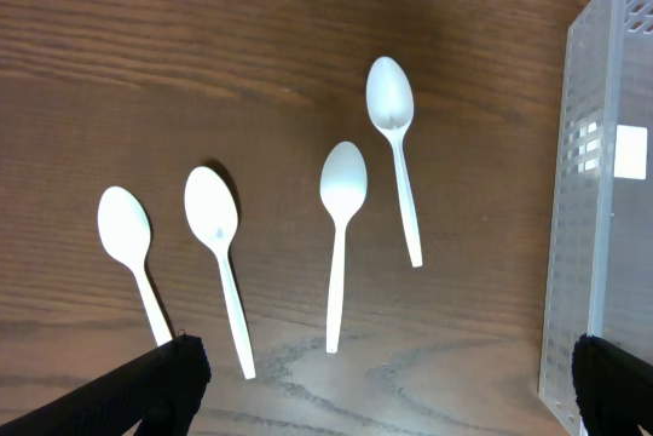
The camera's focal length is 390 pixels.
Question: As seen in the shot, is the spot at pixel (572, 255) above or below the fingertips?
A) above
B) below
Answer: A)

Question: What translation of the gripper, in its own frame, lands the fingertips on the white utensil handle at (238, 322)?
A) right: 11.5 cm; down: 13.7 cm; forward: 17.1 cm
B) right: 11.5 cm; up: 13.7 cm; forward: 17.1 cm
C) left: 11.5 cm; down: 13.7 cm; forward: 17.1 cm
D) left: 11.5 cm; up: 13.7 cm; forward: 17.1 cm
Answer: C)

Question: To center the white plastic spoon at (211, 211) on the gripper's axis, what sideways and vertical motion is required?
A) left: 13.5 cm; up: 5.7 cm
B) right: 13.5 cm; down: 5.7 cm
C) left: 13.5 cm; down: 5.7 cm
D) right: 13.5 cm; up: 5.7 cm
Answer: C)

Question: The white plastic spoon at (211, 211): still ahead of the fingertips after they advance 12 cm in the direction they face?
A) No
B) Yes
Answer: B)

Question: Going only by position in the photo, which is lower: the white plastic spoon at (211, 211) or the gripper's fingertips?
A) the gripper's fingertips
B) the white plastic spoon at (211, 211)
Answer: A)

